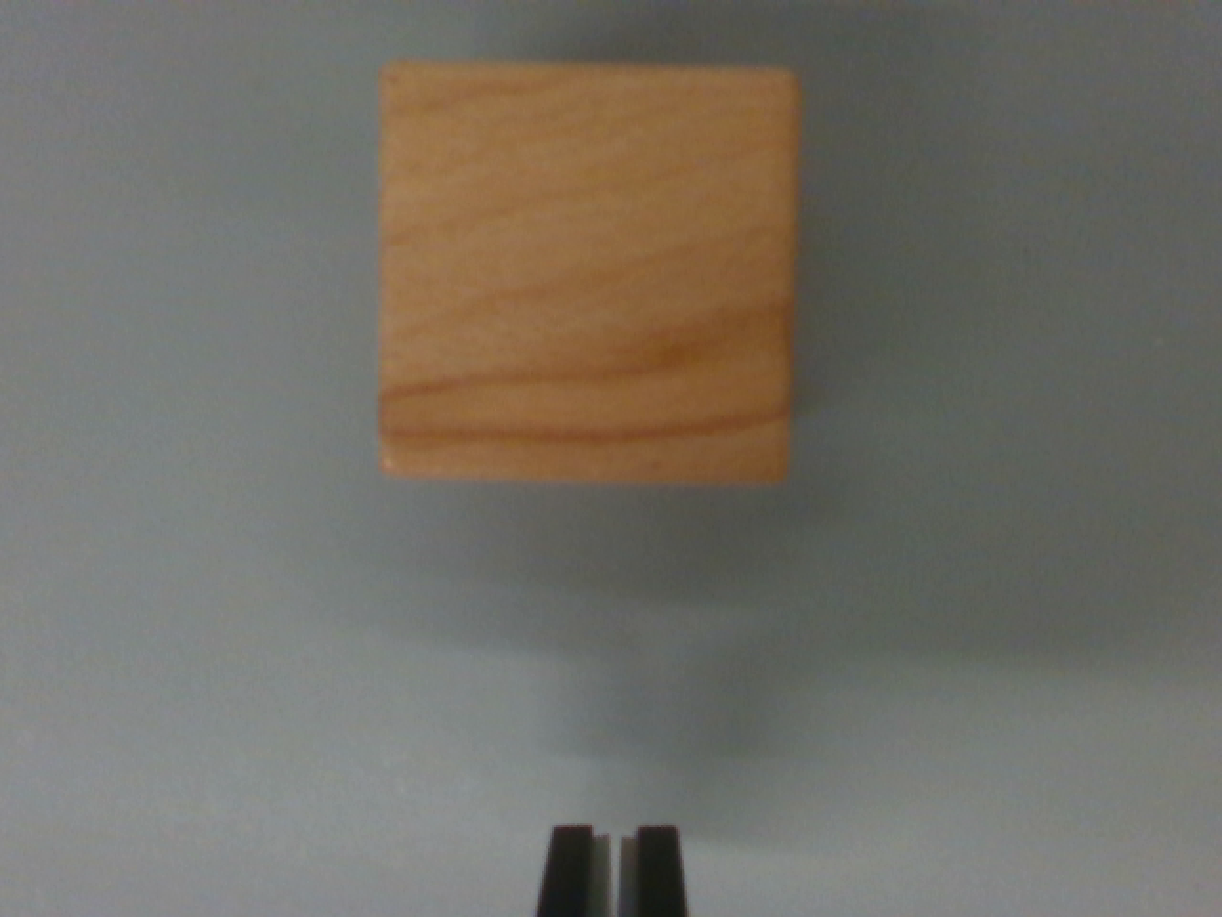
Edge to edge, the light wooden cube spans 4.3 cm.
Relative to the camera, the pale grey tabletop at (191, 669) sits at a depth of 16.9 cm.
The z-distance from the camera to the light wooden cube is 12.2 cm.
